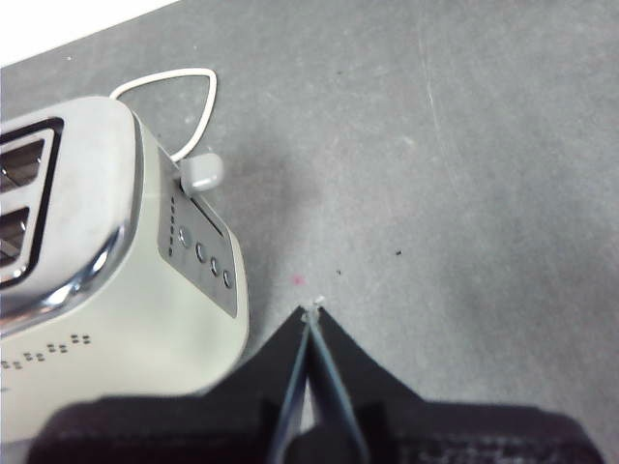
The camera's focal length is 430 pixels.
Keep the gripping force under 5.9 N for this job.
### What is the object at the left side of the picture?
A cream two-slot toaster

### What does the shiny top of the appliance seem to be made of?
It seems to be made of polished metal.

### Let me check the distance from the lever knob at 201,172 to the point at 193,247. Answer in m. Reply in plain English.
The distance separating the lever knob at 201,172 and the point at 193,247 is roughly 0.05 m.

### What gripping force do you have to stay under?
5.9 N

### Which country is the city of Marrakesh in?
Morocco

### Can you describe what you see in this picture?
A cream toaster with a shiny top and a white cord sits at the left on a grey surface, with your dark gripper reaching in from the bottom.

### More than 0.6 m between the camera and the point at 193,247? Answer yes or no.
No.

